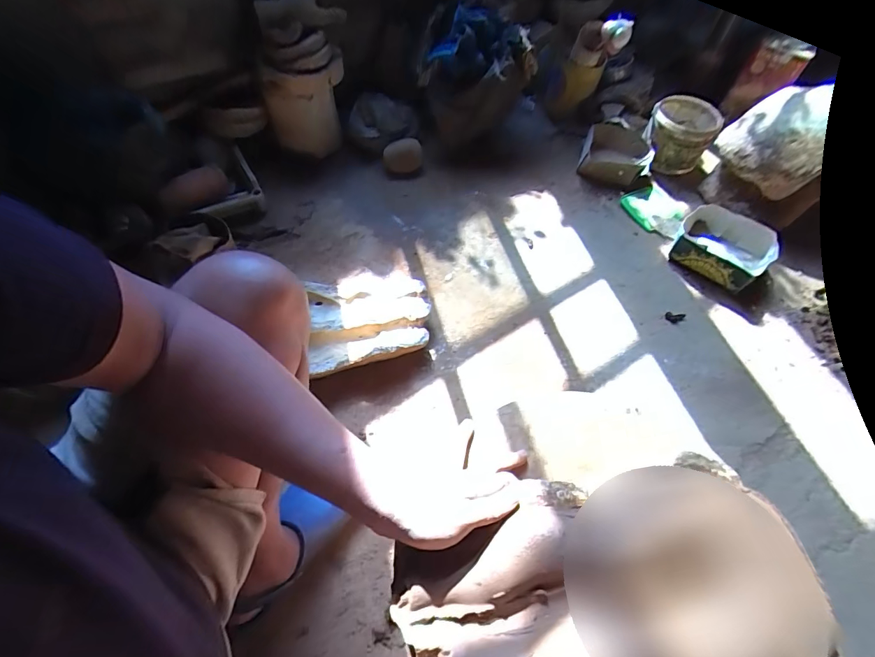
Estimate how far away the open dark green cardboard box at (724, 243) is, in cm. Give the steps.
Endpoints: (684, 219), (773, 263)
Real span ≈ 23.7 cm
Span in pixels = √((773 - 684)² + (263 - 219)²) = 99 px
Focal length ≈ 420 px
Distance from the camera = focal length × real span / span in pixels = 420 × 23.7 / 99 = 100.5 cm
